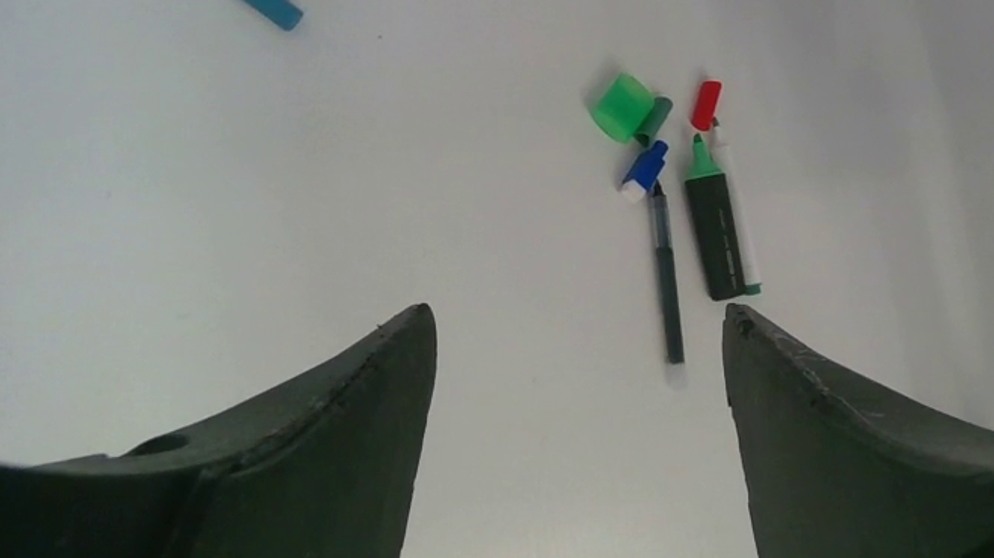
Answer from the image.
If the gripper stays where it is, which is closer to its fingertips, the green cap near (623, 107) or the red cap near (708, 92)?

The green cap.

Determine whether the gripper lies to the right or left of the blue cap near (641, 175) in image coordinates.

Left.

